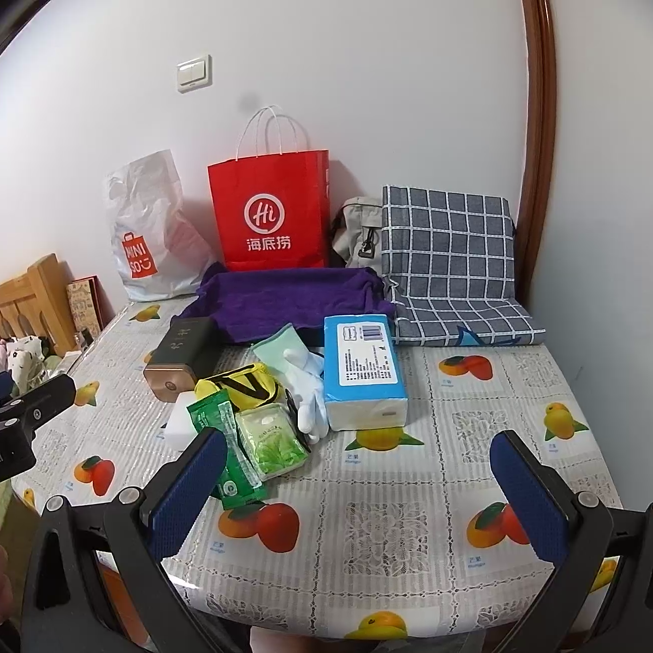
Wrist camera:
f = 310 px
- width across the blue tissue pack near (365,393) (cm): 9
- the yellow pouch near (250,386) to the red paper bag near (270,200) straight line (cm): 37
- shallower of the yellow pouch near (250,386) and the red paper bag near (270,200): yellow pouch
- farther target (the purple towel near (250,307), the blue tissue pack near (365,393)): purple towel
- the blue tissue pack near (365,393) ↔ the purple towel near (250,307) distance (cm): 34
